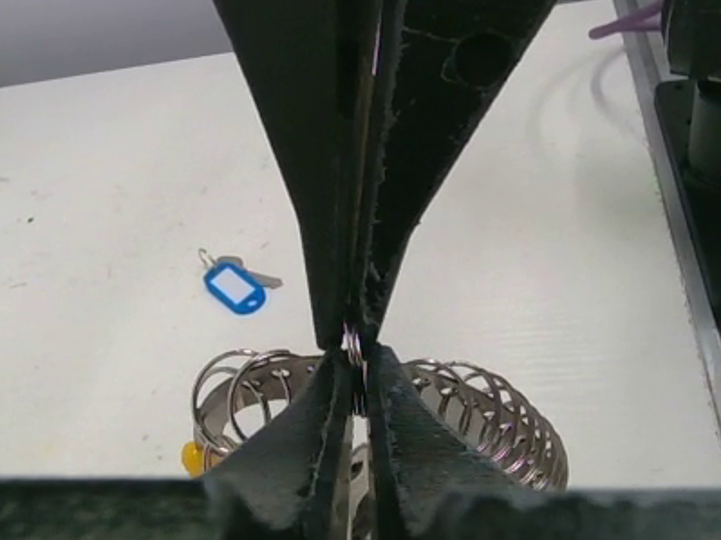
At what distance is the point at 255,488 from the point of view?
7.5cm

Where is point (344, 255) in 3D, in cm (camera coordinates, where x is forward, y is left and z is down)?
(12.9, 0.3, -0.3)

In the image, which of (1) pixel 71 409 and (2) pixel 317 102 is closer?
(2) pixel 317 102

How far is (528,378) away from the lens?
0.340 meters

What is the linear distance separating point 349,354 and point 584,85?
41.8cm

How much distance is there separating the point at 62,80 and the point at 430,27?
70.1 centimetres

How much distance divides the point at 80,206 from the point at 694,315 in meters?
0.424

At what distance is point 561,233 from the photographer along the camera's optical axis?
40.4 cm

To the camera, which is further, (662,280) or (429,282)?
(429,282)

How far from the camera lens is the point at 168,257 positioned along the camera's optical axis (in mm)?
465

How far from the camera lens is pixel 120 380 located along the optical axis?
1.303 ft

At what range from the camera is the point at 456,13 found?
86mm

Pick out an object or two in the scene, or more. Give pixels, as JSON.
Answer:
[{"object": "ribbed silver coil", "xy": [508, 423]}]

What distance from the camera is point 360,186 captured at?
11.8cm

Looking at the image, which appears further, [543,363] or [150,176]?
[150,176]

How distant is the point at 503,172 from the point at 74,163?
34.9cm

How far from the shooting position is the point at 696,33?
31.9 centimetres

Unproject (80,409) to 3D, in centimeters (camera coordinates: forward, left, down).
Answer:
(38.8, 15.4, 7.6)
